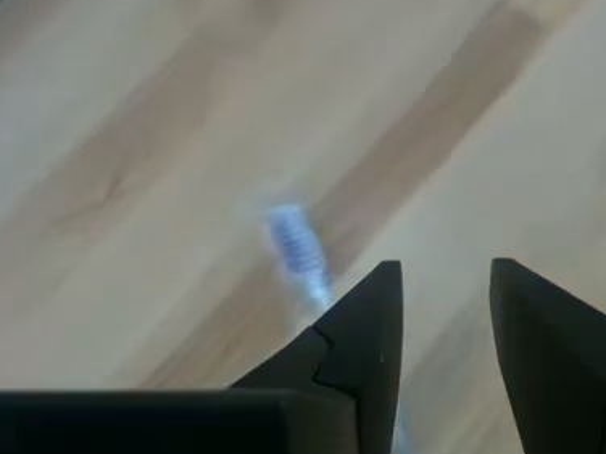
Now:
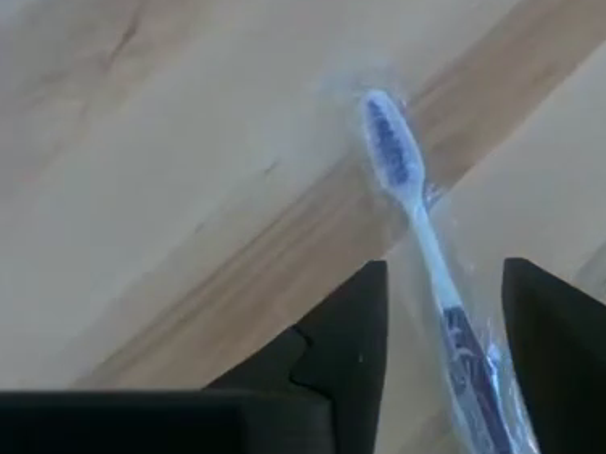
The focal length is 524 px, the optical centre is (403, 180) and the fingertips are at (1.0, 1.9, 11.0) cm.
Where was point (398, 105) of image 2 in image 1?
[302, 215]
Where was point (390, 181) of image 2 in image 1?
[296, 276]
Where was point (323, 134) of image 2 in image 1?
[244, 243]
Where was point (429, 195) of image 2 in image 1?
[326, 283]
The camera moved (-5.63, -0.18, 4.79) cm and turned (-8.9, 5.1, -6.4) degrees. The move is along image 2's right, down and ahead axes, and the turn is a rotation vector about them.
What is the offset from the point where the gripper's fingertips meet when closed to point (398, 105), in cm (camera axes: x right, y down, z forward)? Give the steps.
In image 1: (302, 215)
Lens distortion: small
Corrected for the turn = (302, 215) rotated by (8.9, -5.1, 6.4) degrees = (253, 119)
Parallax in x = 253 - 398 = -145 px
Pixels from centre = 253 - 403 = -150 px
Depth = (focal length · move right - pixels from centre · move ahead) / parallax = (524 · (-5.63) - (-150) · 4.79) / (-145) = (-2950.12 - (-718.5)) / (-145) = -2231.62 / (-145) = 15.4 cm
Right of the camera = (x - centre x) · depth / focal length = (398 - 403) · 15.4 / 524 = -0.1 cm
Down from the camera = (y - centre y) · depth / focal length = (105 - 180) · 15.4 / 524 = -2.2 cm
From the fingertips = (right, down, depth) - fingertips = (-0.1, -2.2, 15.4) - (1.0, 1.9, 11.0) = (-1.1, -4.1, 4.4) cm
Between the fingers? no
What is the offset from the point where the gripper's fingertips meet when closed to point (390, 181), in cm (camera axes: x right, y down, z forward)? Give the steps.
In image 1: (296, 276)
Lens distortion: small
Corrected for the turn = (296, 276) rotated by (8.9, -5.1, 6.4) degrees = (243, 180)
Parallax in x = 243 - 390 = -147 px
Pixels from centre = 243 - 403 = -160 px
Depth = (focal length · move right - pixels from centre · move ahead) / parallax = (524 · (-5.63) - (-160) · 4.79) / (-147) = (-2950.12 - (-766.4)) / (-147) = -2183.72 / (-147) = 14.9 cm
Right of the camera = (x - centre x) · depth / focal length = (390 - 403) · 14.9 / 524 = -0.4 cm
Down from the camera = (y - centre y) · depth / focal length = (181 - 180) · 14.9 / 524 = 0.0 cm
From the fingertips = (right, down, depth) - fingertips = (-0.4, 0.0, 14.9) - (1.0, 1.9, 11.0) = (-1.4, -1.9, 3.9) cm
Between the fingers? no
